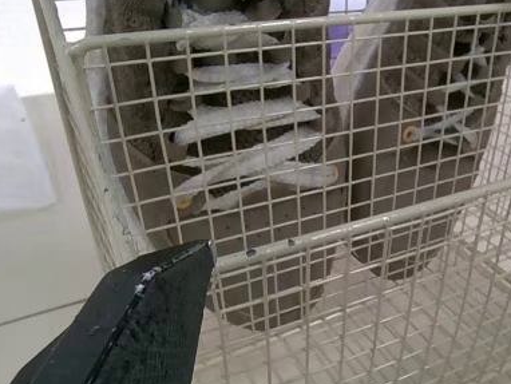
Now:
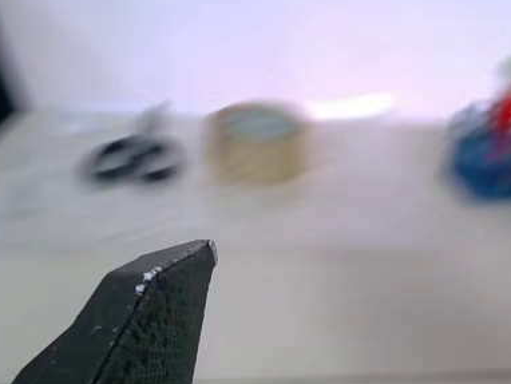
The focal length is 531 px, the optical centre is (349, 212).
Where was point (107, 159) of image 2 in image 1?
out of view
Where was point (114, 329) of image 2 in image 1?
on the gripper
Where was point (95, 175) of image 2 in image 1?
out of view
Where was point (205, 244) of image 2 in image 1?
on the gripper
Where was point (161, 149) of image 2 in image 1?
out of view
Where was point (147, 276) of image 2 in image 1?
on the gripper
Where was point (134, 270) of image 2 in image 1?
on the gripper
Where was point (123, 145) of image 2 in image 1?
out of view
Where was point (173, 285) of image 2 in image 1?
on the gripper
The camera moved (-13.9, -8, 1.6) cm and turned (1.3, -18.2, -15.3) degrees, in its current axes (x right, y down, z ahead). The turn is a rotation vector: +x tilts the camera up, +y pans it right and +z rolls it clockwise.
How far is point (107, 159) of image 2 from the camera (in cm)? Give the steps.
In image 1: out of view, so can't triangulate
Depth ≈ 54.0 cm
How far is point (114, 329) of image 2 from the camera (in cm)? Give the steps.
In image 1: it moves with the camera, so can't triangulate
Depth ≈ 6.4 cm
